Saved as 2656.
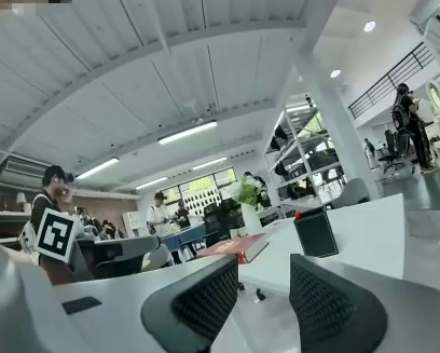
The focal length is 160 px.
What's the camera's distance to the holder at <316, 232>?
0.34m
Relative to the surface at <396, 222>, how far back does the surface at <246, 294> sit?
1.29m
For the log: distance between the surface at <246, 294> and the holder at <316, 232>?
1.68m
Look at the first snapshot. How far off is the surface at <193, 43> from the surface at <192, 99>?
0.92m
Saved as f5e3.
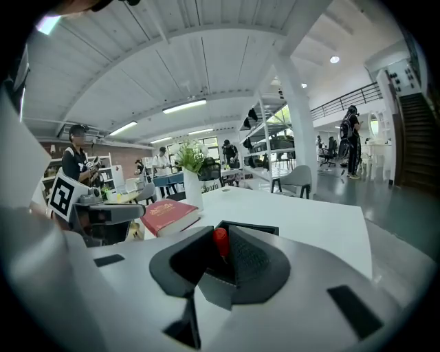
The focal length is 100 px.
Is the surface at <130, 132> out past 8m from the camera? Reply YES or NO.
NO
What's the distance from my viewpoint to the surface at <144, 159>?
4.91m
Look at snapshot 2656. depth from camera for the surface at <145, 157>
4.35m
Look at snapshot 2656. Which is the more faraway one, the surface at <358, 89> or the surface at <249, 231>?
The surface at <358, 89>
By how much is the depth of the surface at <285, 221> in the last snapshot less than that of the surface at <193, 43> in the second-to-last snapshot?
1.25m
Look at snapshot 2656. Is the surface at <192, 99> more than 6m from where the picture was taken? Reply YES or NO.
NO
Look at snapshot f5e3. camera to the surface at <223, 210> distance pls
0.44m
